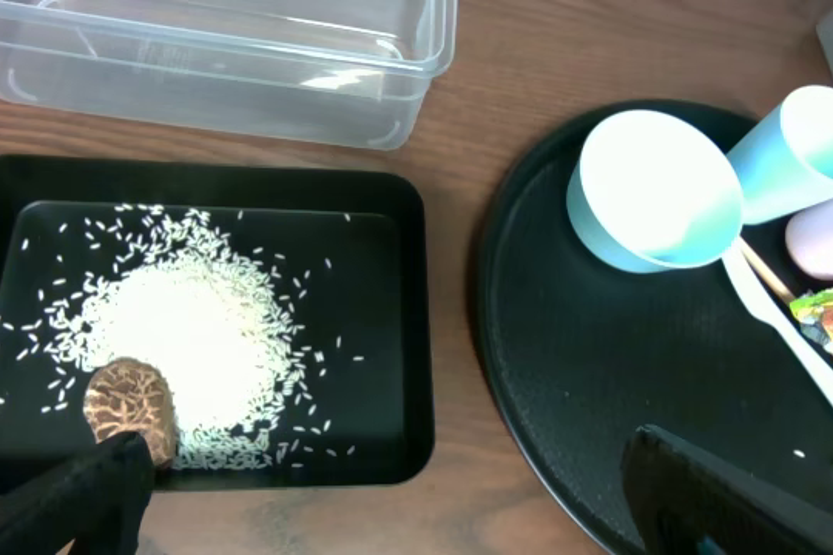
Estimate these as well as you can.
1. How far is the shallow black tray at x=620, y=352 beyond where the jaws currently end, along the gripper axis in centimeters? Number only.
21.4
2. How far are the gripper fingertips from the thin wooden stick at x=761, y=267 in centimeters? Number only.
39.8
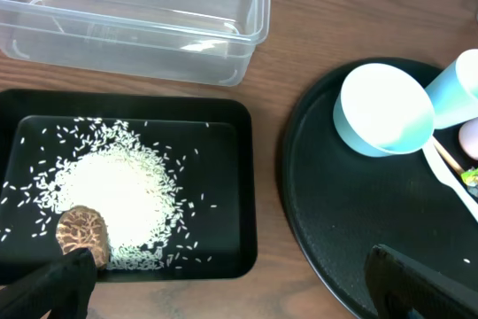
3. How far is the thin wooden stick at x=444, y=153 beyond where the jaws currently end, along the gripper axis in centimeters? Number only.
26.9
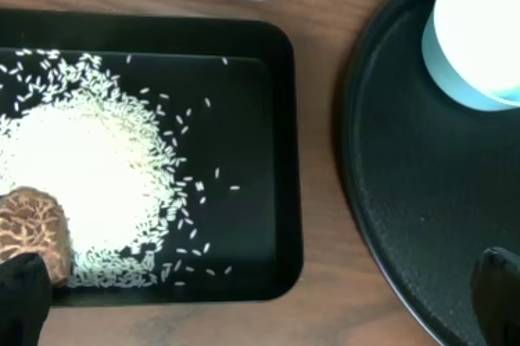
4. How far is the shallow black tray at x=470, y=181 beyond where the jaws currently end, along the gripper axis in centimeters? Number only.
21.5
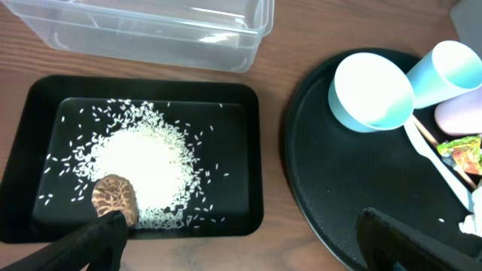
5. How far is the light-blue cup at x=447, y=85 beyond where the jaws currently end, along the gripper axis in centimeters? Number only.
23.9
